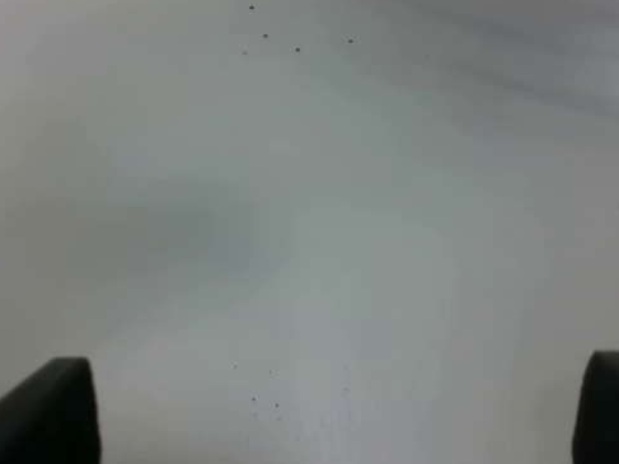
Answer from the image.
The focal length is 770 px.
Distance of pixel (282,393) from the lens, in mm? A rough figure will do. 346 millimetres.
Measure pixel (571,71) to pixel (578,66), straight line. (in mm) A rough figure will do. 7 millimetres.
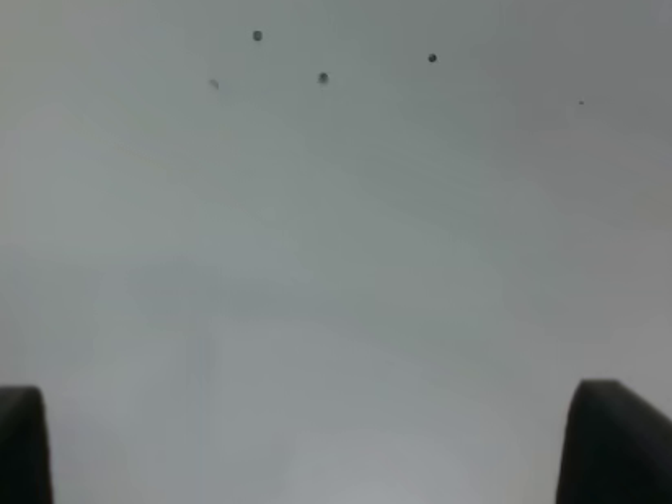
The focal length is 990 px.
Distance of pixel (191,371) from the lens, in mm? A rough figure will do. 266 millimetres.
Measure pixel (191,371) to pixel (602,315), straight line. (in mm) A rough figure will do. 113 millimetres.
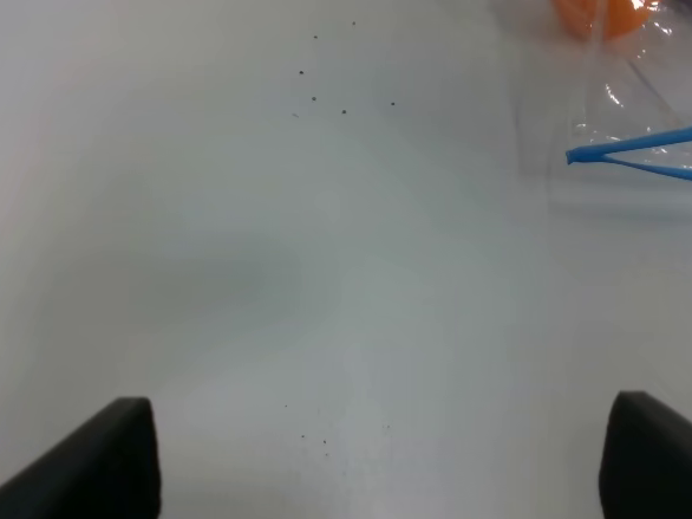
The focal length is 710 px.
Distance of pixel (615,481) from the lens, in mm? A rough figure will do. 117 millimetres.
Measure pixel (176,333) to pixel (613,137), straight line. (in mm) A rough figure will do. 304 millimetres.
